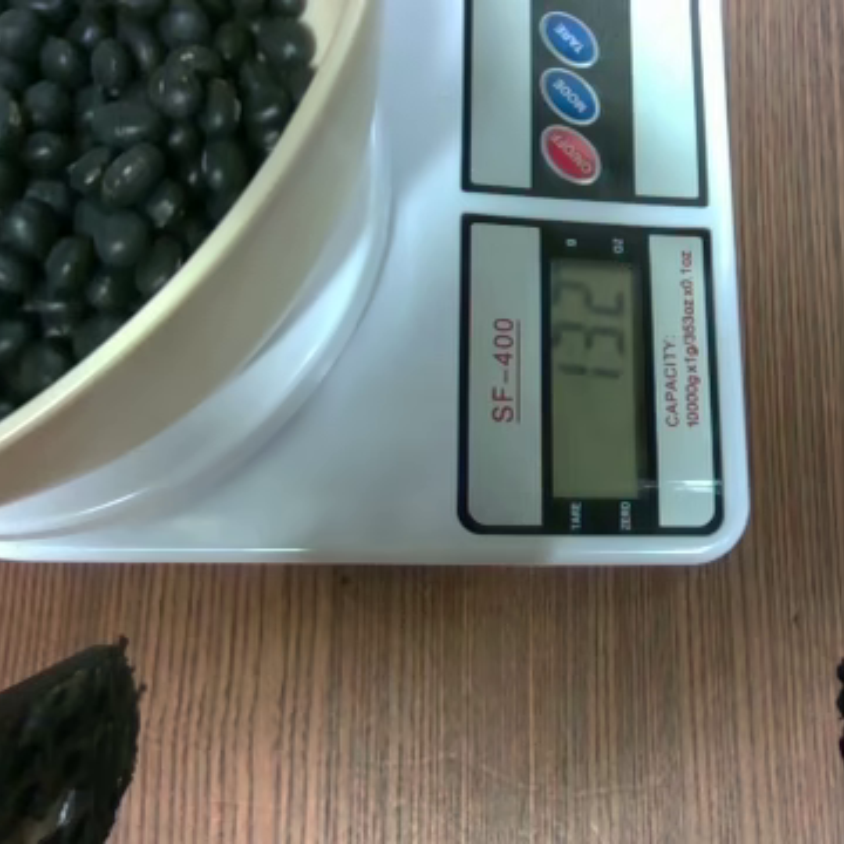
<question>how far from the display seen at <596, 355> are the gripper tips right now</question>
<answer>Close to 3.3in.</answer>
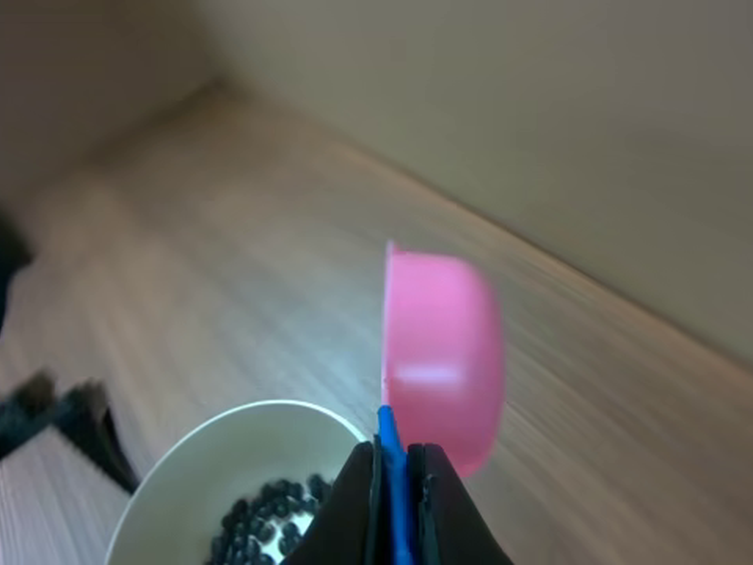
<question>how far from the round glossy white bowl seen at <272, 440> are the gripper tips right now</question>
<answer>Close to 10.7in.</answer>
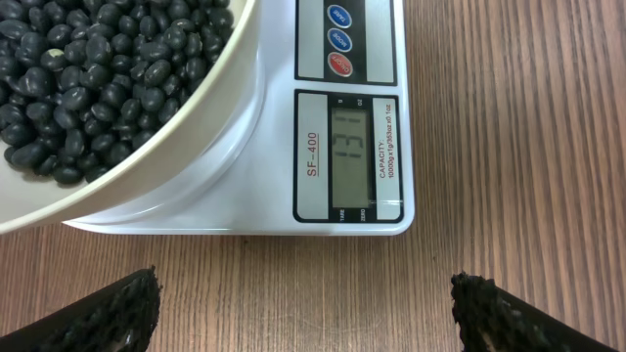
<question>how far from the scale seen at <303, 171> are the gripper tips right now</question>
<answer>Close to 2.8in.</answer>
